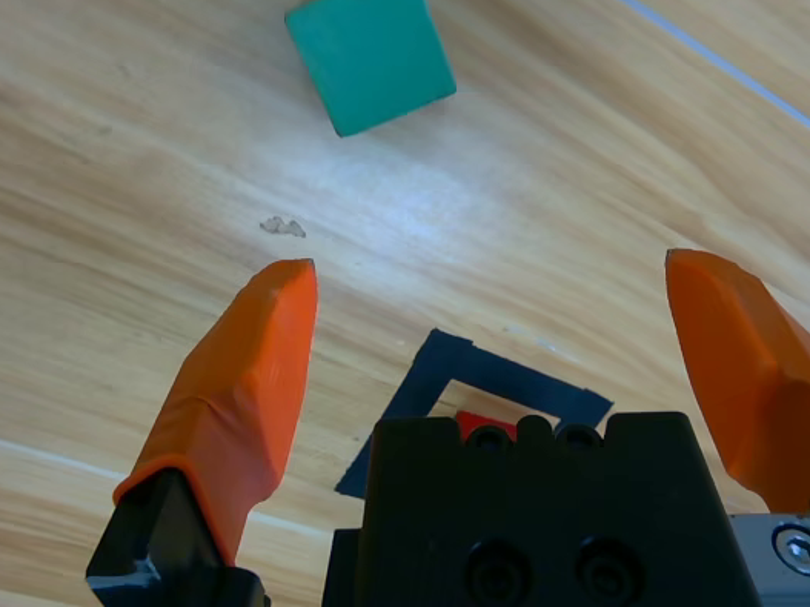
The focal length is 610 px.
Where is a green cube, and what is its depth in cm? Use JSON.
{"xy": [371, 46], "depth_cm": 17.9}
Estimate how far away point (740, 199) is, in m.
0.26
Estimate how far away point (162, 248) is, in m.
0.24
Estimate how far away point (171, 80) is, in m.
0.21
